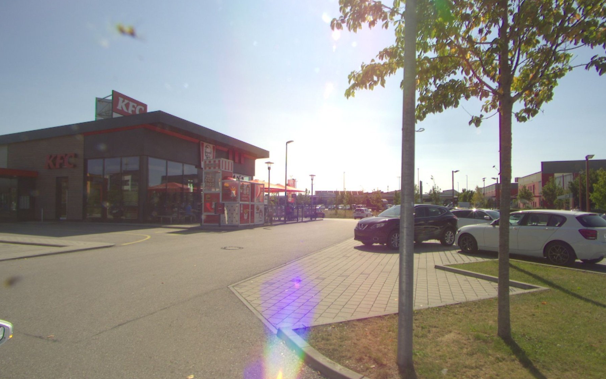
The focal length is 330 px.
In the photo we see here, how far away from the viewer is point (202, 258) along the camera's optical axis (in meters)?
9.05

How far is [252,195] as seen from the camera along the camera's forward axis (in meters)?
19.7

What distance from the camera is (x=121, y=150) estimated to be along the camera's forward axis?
21213 millimetres

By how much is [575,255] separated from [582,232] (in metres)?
0.58

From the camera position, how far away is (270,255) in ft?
32.3

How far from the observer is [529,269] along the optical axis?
25.1 ft

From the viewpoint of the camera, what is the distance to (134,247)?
35.3 ft

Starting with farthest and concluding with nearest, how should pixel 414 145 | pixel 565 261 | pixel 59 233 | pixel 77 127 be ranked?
pixel 77 127, pixel 59 233, pixel 565 261, pixel 414 145

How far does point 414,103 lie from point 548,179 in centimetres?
8985

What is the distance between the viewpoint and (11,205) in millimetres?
22876

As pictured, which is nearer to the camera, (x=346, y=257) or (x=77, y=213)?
(x=346, y=257)

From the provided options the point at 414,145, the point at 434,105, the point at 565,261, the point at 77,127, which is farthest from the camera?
the point at 77,127

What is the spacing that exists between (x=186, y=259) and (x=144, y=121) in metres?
14.5

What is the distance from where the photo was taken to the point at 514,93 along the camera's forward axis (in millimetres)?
3570

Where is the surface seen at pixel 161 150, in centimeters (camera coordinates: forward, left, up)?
(2194, 930, 248)

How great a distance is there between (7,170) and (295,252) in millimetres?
22415

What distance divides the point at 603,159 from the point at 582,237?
282 ft

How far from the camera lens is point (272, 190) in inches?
1111

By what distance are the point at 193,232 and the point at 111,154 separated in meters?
9.68

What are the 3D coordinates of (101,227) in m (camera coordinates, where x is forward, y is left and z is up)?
(17.92, 10.85, -1.97)

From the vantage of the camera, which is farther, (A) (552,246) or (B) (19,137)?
(B) (19,137)

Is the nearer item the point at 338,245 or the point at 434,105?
the point at 434,105

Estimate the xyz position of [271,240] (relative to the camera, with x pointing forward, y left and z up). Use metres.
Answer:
(13.62, 1.32, -2.05)
